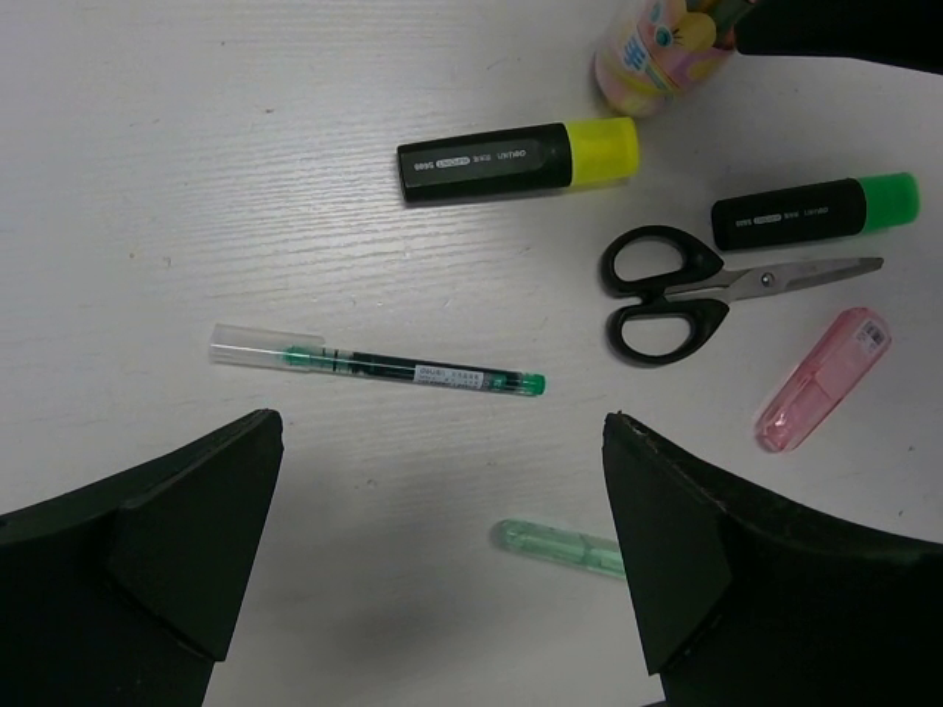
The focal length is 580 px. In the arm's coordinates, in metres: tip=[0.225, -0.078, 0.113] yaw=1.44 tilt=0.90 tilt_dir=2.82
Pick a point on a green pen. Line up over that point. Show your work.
Green pen: pixel (376, 364)
Where the gripper would land: (395, 397)
Offset right in the image ≈ -0.009 m
Offset up in the image ≈ 0.014 m
Image right, in the arm's axes = (cos(yaw), sin(yaw)) = (cos(1.44), sin(1.44)) = (0.130, 0.991)
Image up, in the arm's axes = (-sin(yaw), cos(yaw)) = (-0.991, 0.130)
Move = offset right * image right + offset up * image up = -0.009 * (0.130, 0.991) + 0.014 * (-0.991, 0.130) = (-0.015, -0.007) m
Goal = tip + move = (0.225, -0.078) + (-0.015, -0.007) = (0.210, -0.085) m
Length of the move = sqrt((-0.015)^2 + (-0.007)^2) = 0.017 m
Already lined up (within 0.02 m)? 0.017 < 0.02, so yes
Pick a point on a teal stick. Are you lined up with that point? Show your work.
Teal stick: pixel (562, 541)
Where the gripper would land: (395, 397)
Offset right in the image ≈ 0.071 m
Offset up in the image ≈ -0.063 m
Image right, in the arm's axes = (cos(yaw), sin(yaw)) = (cos(1.44), sin(1.44)) = (0.130, 0.991)
Image up, in the arm's axes = (-sin(yaw), cos(yaw)) = (-0.991, 0.130)
Move = offset right * image right + offset up * image up = 0.071 * (0.130, 0.991) + (-0.063) * (-0.991, 0.130) = (0.072, 0.062) m
Goal = tip + move = (0.225, -0.078) + (0.072, 0.062) = (0.297, -0.016) m
Length of the move = sqrt(0.072^2 + 0.062^2) = 0.095 m
Lined up (within 0.02 m)? 0.095 >= 0.02, so no
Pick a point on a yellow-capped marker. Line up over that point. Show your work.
Yellow-capped marker: pixel (514, 159)
Where the gripper would land: (395, 397)
Offset right in the image ≈ 0.048 m
Offset up in the image ≈ 0.100 m
Image right, in the arm's axes = (cos(yaw), sin(yaw)) = (cos(1.44), sin(1.44)) = (0.130, 0.991)
Image up, in the arm's axes = (-sin(yaw), cos(yaw)) = (-0.991, 0.130)
Move = offset right * image right + offset up * image up = 0.048 * (0.130, 0.991) + 0.100 * (-0.991, 0.130) = (-0.093, 0.061) m
Goal = tip + move = (0.225, -0.078) + (-0.093, 0.061) = (0.132, -0.017) m
Length of the move = sqrt((-0.093)^2 + 0.061^2) = 0.111 m
Already lined up (within 0.02 m)? 0.111 >= 0.02, so no
